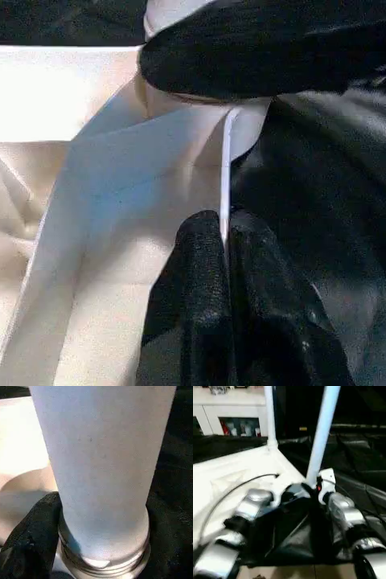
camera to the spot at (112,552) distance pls 0.074 metres
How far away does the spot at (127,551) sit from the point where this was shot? 0.075 metres
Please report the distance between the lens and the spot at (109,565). 0.077 metres
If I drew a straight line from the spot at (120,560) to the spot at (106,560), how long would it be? 0.007 metres
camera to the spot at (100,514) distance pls 0.062 metres
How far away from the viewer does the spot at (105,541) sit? 0.071 metres
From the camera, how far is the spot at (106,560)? 0.076 metres
